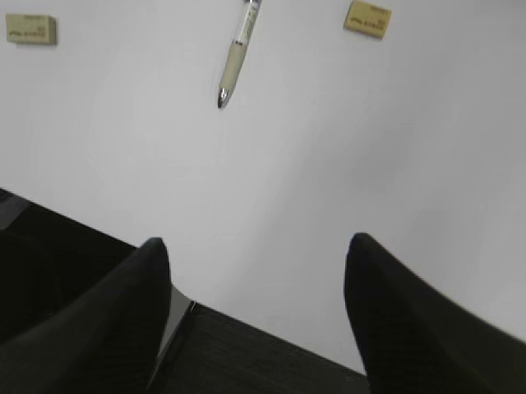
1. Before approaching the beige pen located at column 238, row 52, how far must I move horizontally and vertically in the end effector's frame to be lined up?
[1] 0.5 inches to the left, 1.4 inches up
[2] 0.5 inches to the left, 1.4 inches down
[1] 0.5 inches to the left, 1.4 inches up
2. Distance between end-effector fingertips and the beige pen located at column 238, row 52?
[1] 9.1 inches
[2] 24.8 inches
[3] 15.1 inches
[1] 9.1 inches
